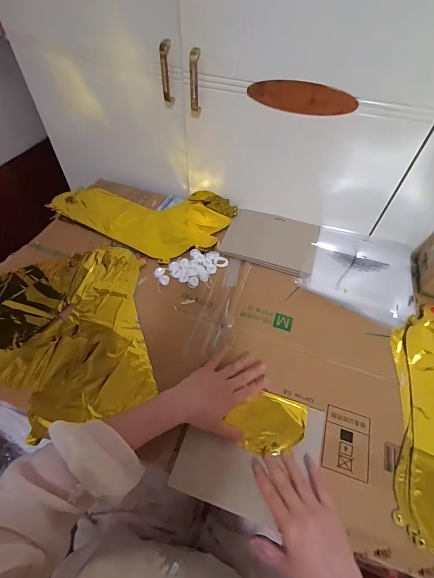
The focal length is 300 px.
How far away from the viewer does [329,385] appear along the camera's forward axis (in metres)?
0.492

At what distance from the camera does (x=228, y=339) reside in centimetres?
53.7

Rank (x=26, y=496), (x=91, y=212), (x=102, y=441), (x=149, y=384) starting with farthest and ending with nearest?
(x=91, y=212) → (x=149, y=384) → (x=102, y=441) → (x=26, y=496)

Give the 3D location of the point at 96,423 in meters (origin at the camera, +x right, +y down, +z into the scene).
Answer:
(-0.149, 0.167, 0.368)

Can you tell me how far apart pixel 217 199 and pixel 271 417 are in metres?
0.518

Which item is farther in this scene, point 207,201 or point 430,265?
point 207,201

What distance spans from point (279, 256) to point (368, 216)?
242mm

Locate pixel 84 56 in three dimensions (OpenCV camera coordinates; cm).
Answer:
(-33.2, -58.1, 73.6)

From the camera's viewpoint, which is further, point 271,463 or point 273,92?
point 273,92

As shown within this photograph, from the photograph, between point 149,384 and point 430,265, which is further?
point 430,265

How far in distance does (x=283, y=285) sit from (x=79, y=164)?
0.775m

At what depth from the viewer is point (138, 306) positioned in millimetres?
564

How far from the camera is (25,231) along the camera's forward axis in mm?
1045

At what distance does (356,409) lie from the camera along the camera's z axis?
18.49 inches

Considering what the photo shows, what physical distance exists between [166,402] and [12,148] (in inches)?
48.80

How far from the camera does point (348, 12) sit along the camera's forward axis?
0.545 metres

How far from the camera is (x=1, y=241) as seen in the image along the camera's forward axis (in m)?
0.983

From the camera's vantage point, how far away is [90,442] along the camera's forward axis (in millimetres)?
348

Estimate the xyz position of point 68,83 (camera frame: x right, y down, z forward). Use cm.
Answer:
(-39.7, -54.8, 78.7)

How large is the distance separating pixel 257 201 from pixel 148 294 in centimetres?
36.8

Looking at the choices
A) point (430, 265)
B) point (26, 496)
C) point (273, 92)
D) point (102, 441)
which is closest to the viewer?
point (26, 496)

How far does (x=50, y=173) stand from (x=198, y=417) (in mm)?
1029

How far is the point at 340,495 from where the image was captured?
1.329 feet
